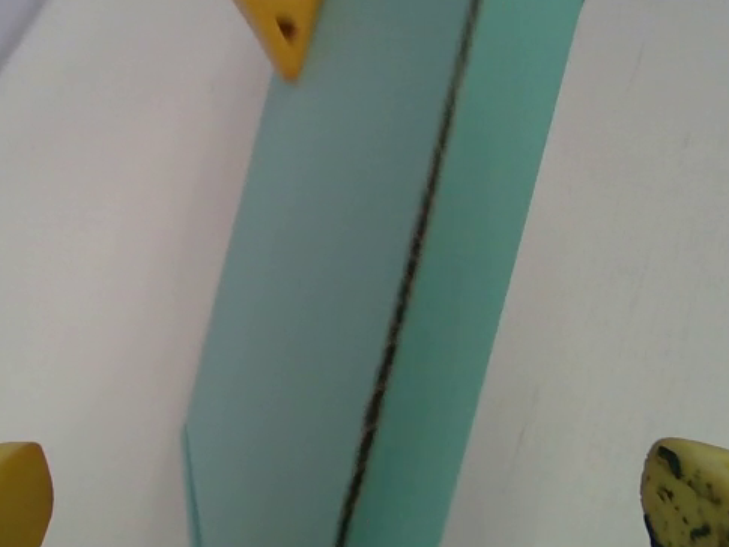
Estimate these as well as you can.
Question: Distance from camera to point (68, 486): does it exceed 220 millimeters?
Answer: Yes.

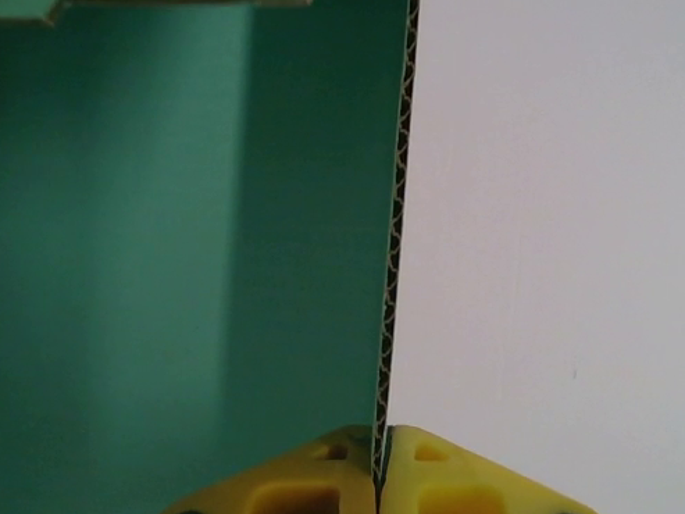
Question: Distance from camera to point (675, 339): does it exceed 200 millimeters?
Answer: Yes.

